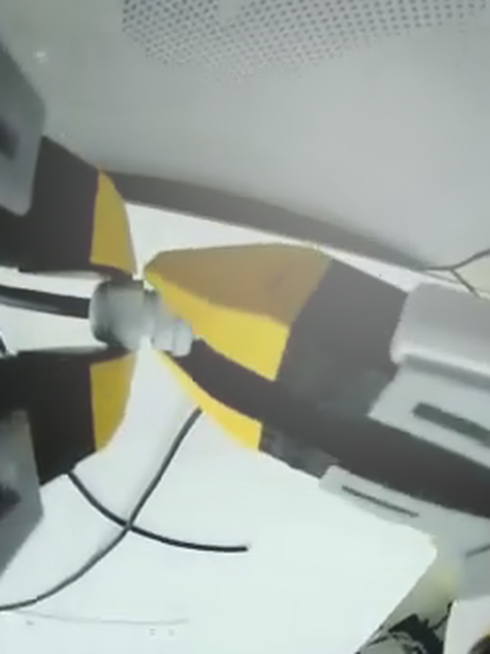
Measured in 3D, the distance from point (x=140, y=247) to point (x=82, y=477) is 22.1 cm.
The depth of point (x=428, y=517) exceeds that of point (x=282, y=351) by 2.4 cm.
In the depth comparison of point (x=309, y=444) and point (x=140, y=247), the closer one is point (x=309, y=444).
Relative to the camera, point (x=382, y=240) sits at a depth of 32.6 cm.
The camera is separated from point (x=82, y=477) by 34.6 cm.
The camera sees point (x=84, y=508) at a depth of 36.3 cm.
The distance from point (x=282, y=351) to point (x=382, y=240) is 27.7 cm.
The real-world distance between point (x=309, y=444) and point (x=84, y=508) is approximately 34.8 cm.
